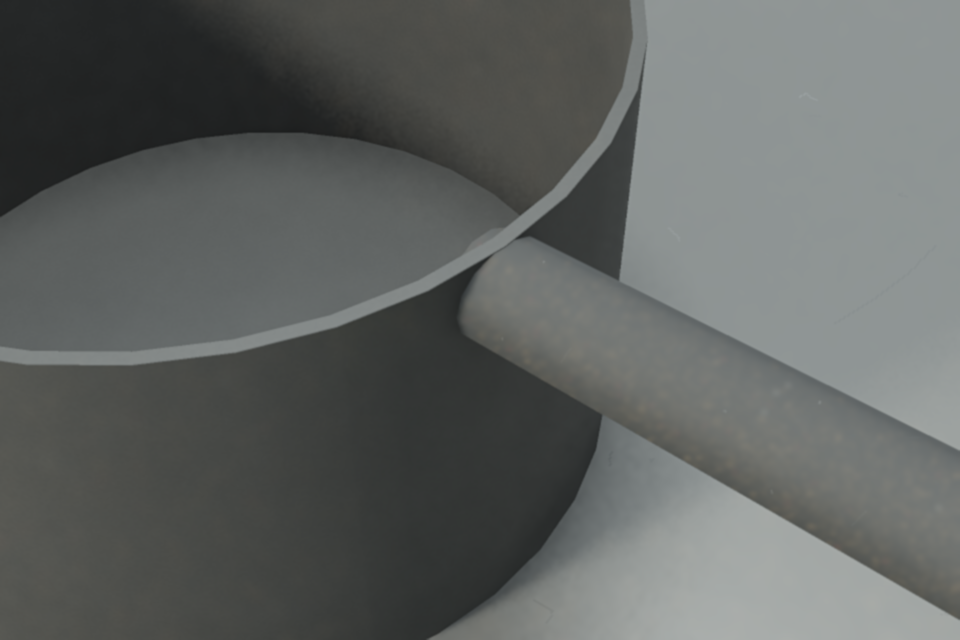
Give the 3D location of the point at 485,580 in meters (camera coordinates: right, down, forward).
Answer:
(0.001, 0.060, 0.350)

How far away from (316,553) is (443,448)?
0.034 m

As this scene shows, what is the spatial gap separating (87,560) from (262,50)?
0.635 ft

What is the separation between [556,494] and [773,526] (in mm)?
55

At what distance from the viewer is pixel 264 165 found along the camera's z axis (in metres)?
0.458

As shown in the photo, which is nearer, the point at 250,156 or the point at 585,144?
the point at 585,144

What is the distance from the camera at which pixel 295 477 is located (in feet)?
0.939

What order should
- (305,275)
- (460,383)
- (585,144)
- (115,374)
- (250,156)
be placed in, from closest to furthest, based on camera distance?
(115,374)
(460,383)
(585,144)
(305,275)
(250,156)

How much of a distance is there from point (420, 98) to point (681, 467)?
0.445 feet

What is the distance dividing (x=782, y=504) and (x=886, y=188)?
0.801 ft

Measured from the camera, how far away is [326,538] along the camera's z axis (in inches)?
11.96

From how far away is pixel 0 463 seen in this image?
28.0 centimetres

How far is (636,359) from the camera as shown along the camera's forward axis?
24.8cm

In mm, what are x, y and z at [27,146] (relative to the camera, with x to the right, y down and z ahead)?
(-129, -50, 439)

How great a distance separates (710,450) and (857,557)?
0.092 feet

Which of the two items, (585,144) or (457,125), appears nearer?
(585,144)

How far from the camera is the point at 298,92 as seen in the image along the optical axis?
45.7cm

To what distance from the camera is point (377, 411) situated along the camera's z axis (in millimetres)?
282

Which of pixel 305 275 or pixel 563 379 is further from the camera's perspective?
pixel 305 275

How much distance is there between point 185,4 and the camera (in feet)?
1.421

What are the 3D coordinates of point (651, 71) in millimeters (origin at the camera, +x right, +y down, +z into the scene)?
(55, -80, 494)

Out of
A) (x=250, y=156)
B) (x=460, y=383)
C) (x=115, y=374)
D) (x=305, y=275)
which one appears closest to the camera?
(x=115, y=374)

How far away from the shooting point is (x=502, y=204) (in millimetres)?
445
